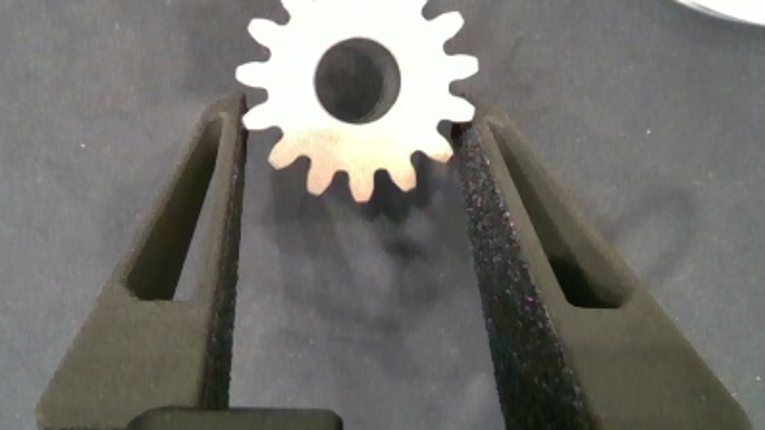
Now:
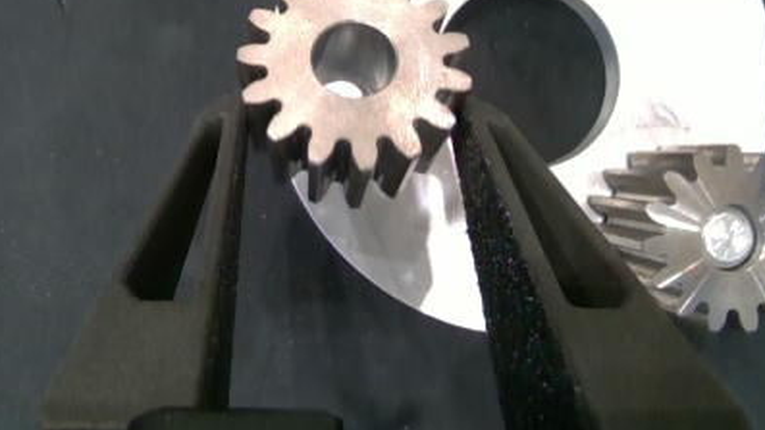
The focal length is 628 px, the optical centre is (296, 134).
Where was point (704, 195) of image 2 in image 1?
out of view
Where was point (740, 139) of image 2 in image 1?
out of view
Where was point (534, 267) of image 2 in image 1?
on the gripper
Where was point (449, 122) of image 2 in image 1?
on the gripper
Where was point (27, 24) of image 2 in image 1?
out of view
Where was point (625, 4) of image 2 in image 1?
out of view
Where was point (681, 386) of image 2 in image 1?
on the gripper
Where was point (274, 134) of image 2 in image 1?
on the gripper
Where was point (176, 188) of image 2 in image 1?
on the gripper
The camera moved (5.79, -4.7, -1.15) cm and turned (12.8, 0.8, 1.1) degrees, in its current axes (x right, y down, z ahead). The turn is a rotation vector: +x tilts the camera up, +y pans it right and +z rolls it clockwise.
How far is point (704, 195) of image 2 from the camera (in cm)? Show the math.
Same point in image 1: out of view, so can't triangulate
Estimated depth: about 14.2 cm
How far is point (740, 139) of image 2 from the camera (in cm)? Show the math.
Same point in image 1: out of view, so can't triangulate
Estimated depth: about 17.2 cm
